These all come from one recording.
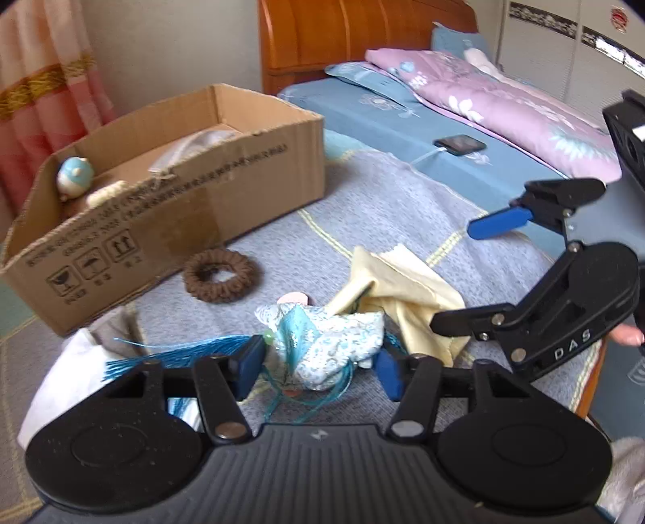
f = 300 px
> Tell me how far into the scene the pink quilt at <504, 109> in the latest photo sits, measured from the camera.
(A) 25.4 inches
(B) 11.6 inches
A
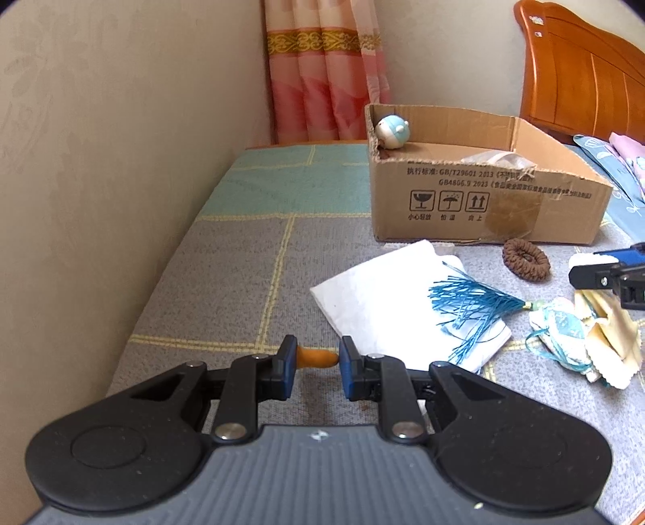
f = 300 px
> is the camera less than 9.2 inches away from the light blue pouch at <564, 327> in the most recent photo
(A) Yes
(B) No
A
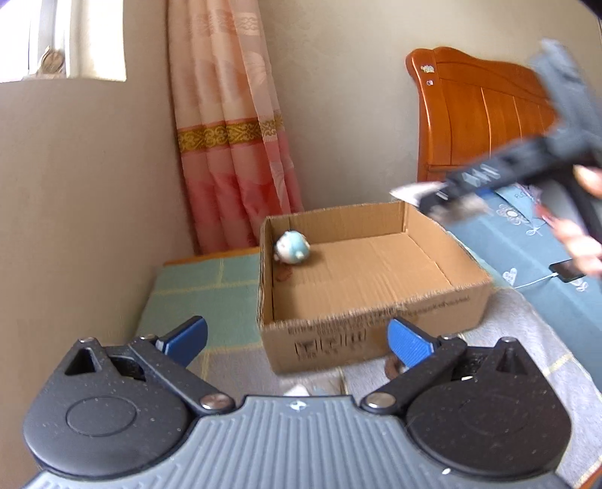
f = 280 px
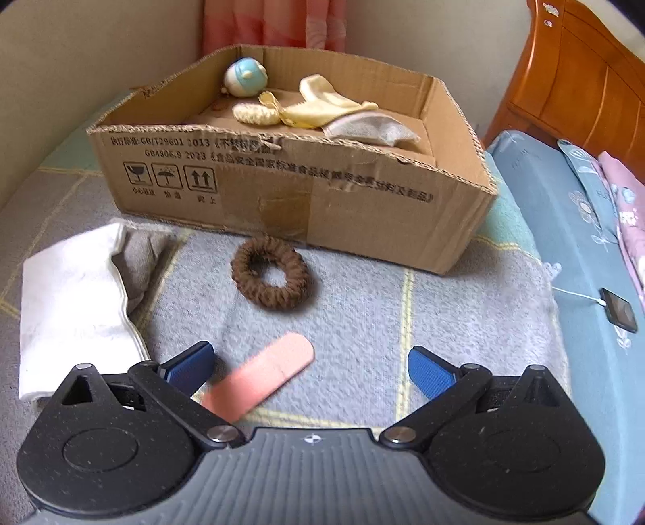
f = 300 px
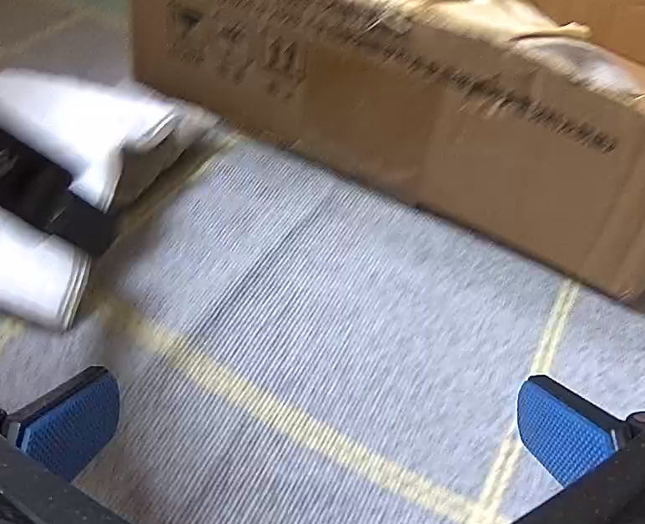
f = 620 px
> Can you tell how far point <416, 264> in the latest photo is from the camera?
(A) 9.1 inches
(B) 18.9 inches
A
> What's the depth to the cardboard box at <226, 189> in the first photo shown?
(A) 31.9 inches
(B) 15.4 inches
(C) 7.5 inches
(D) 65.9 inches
C
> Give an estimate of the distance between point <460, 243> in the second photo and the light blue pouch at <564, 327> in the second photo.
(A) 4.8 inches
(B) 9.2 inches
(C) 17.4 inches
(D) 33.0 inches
A
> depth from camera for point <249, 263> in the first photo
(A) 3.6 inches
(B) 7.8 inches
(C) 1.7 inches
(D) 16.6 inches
B
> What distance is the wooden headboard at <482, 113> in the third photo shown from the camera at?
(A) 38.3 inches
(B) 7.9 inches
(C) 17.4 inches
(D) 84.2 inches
A
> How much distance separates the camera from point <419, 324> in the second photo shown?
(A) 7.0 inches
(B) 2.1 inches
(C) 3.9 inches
A
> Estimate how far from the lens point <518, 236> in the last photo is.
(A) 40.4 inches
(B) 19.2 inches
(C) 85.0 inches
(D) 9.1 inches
D
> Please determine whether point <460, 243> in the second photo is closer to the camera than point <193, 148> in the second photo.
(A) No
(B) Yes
B
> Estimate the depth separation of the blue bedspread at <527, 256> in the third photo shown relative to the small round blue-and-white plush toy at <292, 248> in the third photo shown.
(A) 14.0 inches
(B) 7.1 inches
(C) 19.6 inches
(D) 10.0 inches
B
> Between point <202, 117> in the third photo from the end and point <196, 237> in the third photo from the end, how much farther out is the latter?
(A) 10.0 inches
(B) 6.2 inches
B
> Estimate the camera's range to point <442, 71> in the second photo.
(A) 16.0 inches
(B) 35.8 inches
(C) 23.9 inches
B
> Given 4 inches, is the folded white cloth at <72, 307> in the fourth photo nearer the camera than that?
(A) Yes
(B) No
B
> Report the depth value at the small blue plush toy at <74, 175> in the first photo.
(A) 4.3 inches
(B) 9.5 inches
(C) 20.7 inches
B
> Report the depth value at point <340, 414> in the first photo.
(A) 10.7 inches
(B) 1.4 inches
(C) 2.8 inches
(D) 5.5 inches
D
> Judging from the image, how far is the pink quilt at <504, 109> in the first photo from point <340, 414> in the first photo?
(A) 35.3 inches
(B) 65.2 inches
A
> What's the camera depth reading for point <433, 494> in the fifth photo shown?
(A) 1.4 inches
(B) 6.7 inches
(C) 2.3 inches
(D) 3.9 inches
B
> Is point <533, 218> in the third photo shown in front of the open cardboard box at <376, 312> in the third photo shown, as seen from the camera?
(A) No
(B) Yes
A
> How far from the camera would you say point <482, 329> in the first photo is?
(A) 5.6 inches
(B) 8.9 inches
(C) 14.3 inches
A
